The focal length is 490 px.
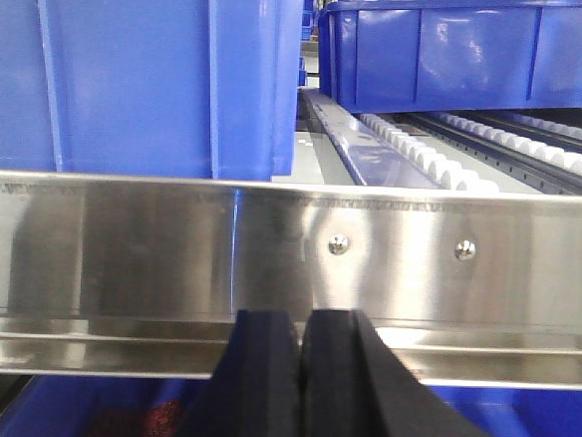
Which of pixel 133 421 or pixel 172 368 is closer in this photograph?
pixel 172 368

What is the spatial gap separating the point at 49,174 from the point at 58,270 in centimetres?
4.5

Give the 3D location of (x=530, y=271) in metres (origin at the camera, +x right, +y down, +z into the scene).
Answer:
(0.111, 0.025, 0.229)

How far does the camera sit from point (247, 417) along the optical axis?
2.90 inches

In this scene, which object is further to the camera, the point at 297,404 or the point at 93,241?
the point at 93,241

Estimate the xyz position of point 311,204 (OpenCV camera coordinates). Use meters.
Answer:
(0.009, -0.006, 0.219)

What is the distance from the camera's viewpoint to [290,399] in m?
0.078

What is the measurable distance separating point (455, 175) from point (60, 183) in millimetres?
220

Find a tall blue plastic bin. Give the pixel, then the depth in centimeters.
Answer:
(138, 76), 22.4 centimeters

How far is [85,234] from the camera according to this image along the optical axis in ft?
0.736

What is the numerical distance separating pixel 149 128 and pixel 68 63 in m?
0.046

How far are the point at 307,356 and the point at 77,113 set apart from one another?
0.183 m

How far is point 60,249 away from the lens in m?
0.226

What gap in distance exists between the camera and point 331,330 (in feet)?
0.331

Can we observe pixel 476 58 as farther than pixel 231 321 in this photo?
Yes

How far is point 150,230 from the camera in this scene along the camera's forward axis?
0.223m

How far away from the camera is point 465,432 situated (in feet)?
0.220

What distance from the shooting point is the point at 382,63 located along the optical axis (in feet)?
2.564
